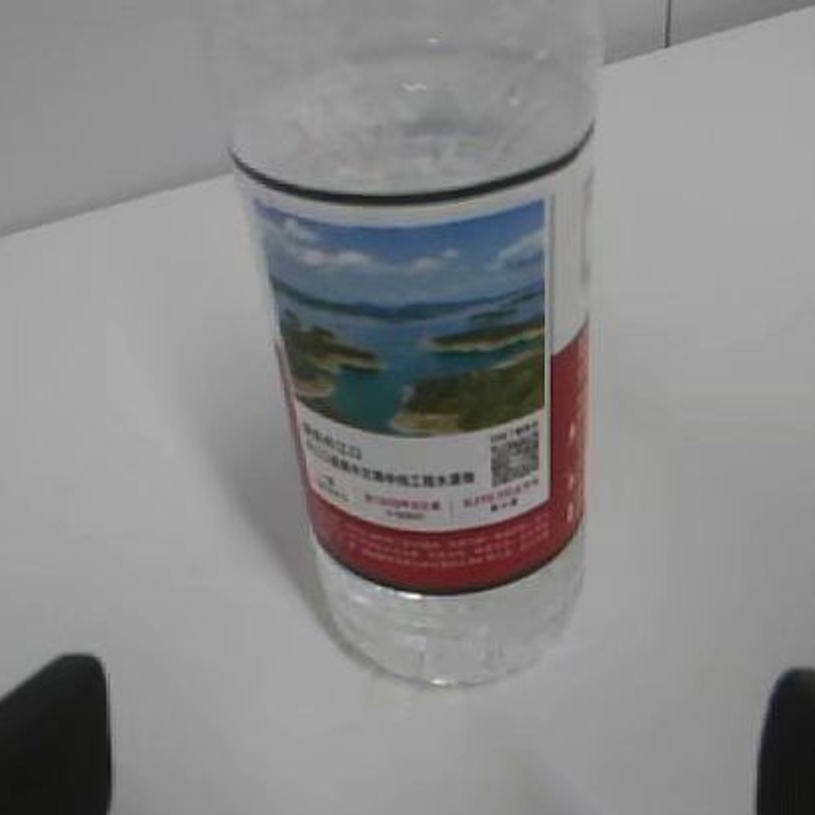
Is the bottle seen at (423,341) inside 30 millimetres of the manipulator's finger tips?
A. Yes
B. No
B. No
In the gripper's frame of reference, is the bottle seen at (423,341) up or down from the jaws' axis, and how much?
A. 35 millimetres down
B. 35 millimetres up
B. 35 millimetres up
